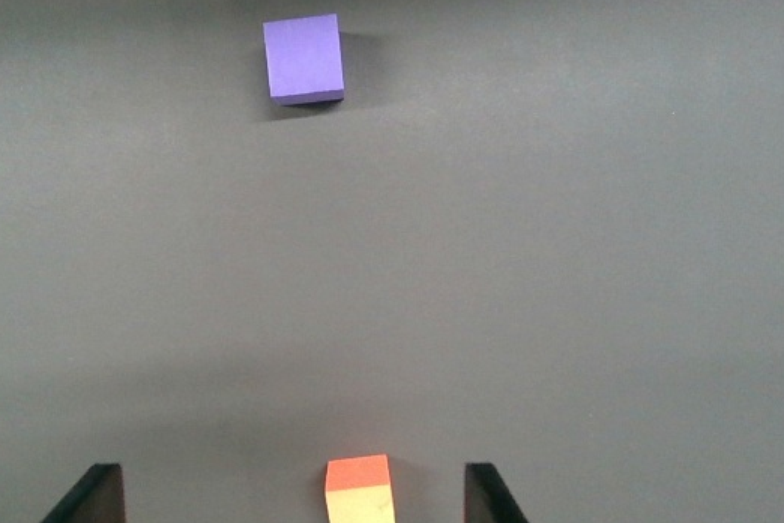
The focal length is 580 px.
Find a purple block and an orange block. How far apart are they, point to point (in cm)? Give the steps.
Purple block: at (304, 59), depth: about 48.1 cm
Orange block: at (361, 507), depth: about 54.1 cm
Offset in the image plane: about 39.8 cm
Depth offset = 54.1 - 48.1 = 6.0 cm
Total distance = sqrt(offset in the image plane^2 + depth offset^2) = sqrt(39.8^2 + 6.0^2) = 40.2 cm
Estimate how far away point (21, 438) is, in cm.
61.3
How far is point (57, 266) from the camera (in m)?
0.579
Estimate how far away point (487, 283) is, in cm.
55.6
